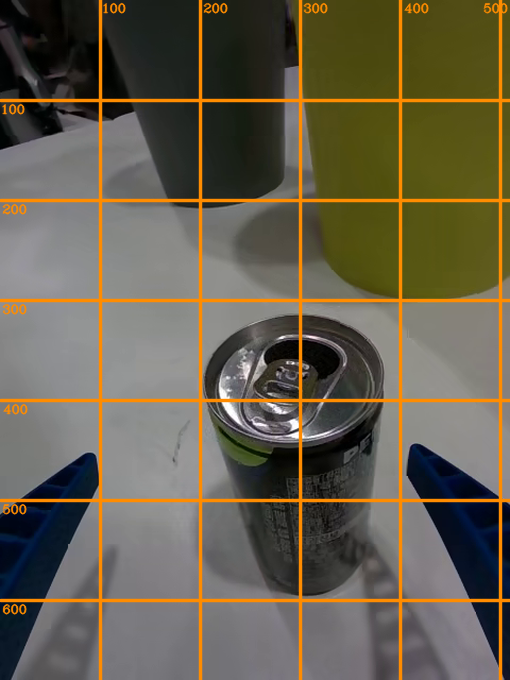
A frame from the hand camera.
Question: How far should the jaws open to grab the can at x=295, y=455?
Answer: roughly 4.7 cm

